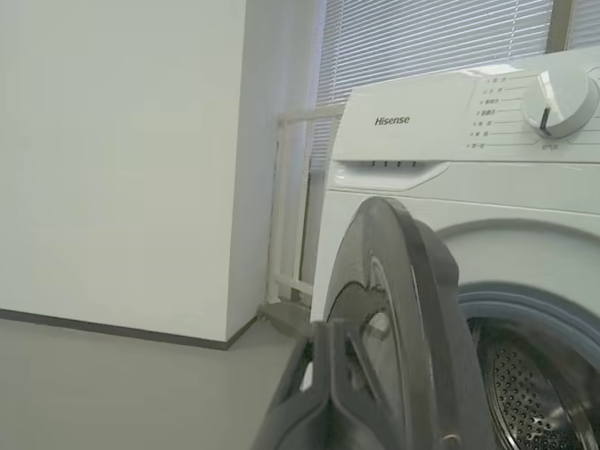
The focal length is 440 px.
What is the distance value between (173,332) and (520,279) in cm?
150.1

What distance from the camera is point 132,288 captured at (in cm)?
161.4

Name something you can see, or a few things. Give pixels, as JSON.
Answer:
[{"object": "edge-on door", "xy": [409, 298]}, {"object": "white wall", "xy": [40, 120]}]

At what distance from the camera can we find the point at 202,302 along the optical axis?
1.61m

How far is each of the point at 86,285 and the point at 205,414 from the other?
2.585ft

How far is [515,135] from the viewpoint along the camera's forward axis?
12.72 inches

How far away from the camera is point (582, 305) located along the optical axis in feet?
0.99

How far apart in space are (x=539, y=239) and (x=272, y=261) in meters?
1.61

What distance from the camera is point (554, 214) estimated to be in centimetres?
30.2

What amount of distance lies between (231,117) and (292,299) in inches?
30.29

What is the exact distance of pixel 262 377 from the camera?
137.2 centimetres

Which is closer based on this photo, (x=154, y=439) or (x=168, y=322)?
(x=154, y=439)

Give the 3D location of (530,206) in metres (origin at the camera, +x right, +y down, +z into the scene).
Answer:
(0.166, -0.014, 0.314)

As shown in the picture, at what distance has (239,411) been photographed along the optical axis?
3.828ft

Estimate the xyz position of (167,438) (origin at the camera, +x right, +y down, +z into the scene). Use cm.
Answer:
(-31.8, 51.1, 101.6)

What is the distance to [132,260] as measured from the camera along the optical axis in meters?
1.61
